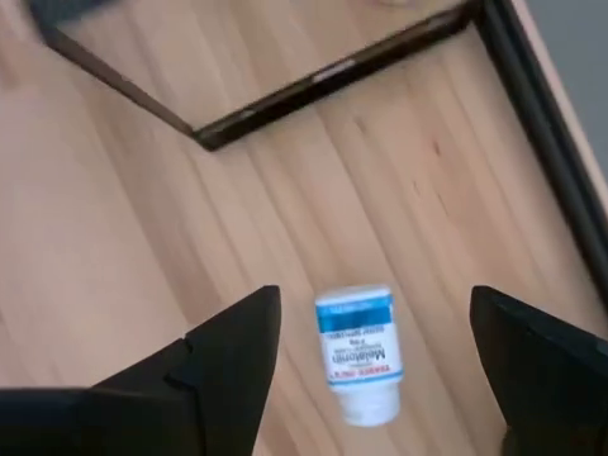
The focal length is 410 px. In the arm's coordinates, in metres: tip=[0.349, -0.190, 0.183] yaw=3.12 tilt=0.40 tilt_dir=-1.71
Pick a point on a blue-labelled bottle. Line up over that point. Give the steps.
Blue-labelled bottle: at (355, 351)
Going straight down, the gripper lands at: (342, 267)
Offset right in the picture ~ 0.004 m
Offset up in the picture ~ -0.047 m
Picture right, in the arm's axes = (cos(yaw), sin(yaw)) = (cos(3.12), sin(3.12)) = (-1.000, 0.022)
Picture up, in the arm's axes = (-sin(yaw), cos(yaw)) = (-0.022, -1.000)
Move = offset right * picture right + offset up * picture up = 0.004 * (-1.000, 0.022) + (-0.047) * (-0.022, -1.000) = (-0.003, 0.047) m
Target = tip + move = (0.349, -0.190) + (-0.003, 0.047) = (0.346, -0.143) m
Length of the move = sqrt((-0.003)**2 + 0.047**2) = 0.047 m
Lined up before the move (within 0.02 m)? 0.047 >= 0.02, so no
